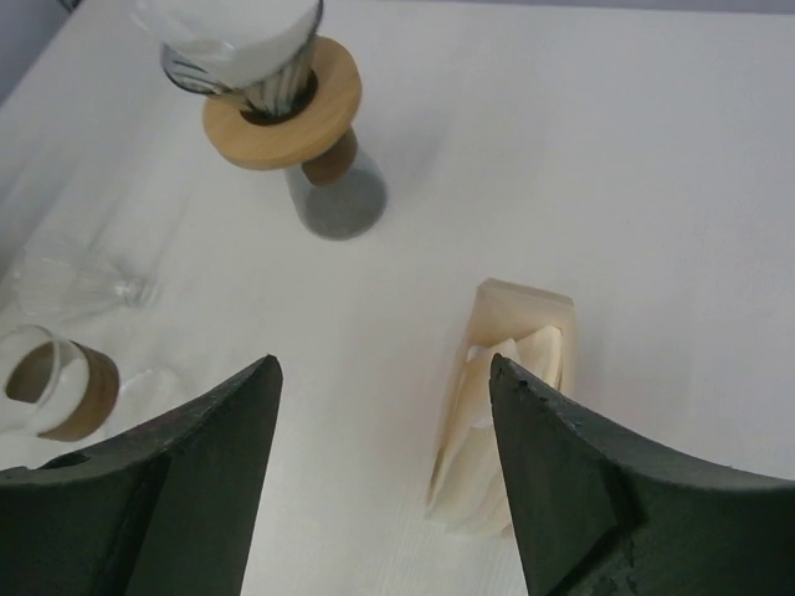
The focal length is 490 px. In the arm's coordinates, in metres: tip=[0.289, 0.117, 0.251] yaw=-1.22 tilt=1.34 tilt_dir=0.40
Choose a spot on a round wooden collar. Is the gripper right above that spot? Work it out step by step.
Round wooden collar: at (288, 143)
Where the gripper would land: (444, 454)
Error right in the picture ≈ -0.089 m
Error up in the picture ≈ 0.194 m
Picture right, in the arm's axes = (cos(yaw), sin(yaw)) = (cos(-1.22), sin(-1.22)) = (0.344, -0.939)
Picture up, in the arm's axes = (-sin(yaw), cos(yaw)) = (0.939, 0.344)
Move = error right × picture right + error up × picture up = -0.089 × (0.344, -0.939) + 0.194 × (0.939, 0.344) = (0.152, 0.150) m
Target = tip + move = (0.289, 0.117) + (0.152, 0.150) = (0.441, 0.267) m
Distance to move = √(0.152² + 0.150²) = 0.214 m
Lined up (within 0.02 m)? 0.214 ≥ 0.02, so no
